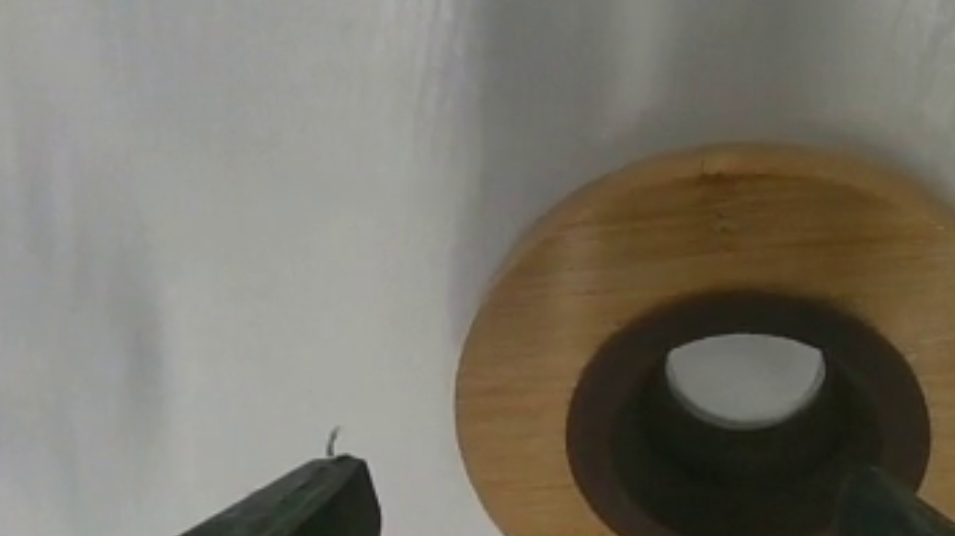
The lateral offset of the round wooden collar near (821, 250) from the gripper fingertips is 3.3 cm right.
